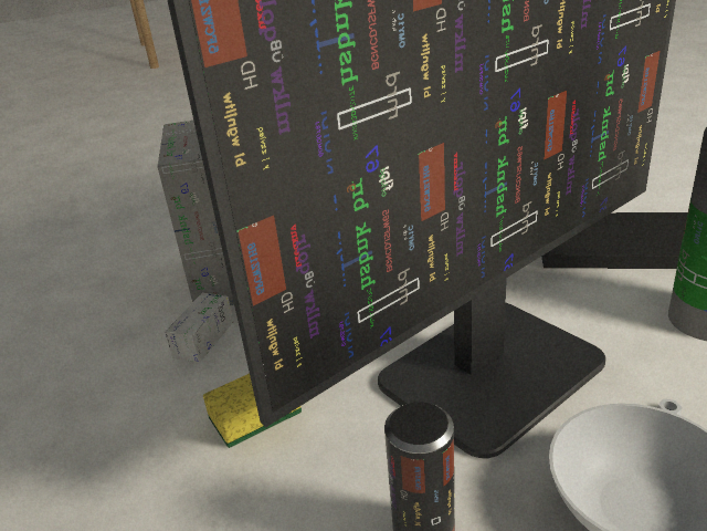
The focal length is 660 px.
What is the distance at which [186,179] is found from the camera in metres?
0.802

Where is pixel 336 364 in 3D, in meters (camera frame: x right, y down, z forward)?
(-0.015, 0.084, 0.558)

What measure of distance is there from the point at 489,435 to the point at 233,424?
257 mm

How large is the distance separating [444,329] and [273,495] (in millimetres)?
305

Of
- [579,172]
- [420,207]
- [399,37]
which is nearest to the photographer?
[399,37]

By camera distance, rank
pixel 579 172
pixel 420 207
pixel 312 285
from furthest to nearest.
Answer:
1. pixel 579 172
2. pixel 420 207
3. pixel 312 285

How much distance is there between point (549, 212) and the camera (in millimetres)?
693

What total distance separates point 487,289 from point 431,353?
0.431 feet

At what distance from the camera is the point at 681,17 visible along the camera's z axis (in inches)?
81.82

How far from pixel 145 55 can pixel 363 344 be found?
2.014 m

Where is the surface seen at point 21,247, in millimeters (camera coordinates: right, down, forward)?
(-561, -31, 1110)

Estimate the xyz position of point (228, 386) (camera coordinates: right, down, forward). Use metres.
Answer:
(-0.135, 0.130, 0.707)

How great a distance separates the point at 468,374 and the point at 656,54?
40.6cm

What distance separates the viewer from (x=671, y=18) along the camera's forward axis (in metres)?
0.713

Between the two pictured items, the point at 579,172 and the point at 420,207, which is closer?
the point at 420,207

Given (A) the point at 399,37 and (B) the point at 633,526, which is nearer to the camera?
(A) the point at 399,37

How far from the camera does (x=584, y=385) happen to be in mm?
711

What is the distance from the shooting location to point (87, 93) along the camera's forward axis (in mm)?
1917

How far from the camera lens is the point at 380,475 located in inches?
24.87

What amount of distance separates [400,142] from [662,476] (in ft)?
1.261

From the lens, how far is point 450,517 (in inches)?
21.07

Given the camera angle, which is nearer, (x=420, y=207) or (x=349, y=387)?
(x=420, y=207)

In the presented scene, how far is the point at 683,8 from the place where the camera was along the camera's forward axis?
217.9 cm
